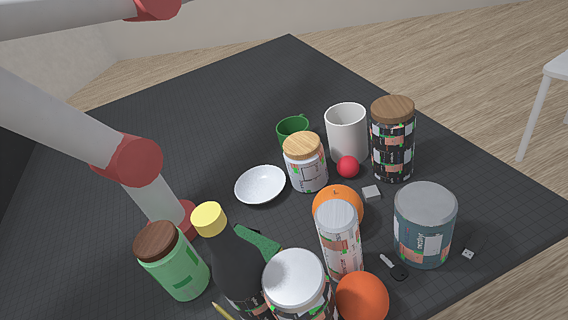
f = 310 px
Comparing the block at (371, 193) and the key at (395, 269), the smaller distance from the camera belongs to the key.
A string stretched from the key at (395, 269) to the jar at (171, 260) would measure 31.4cm.
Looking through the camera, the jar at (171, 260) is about 41.8cm away.
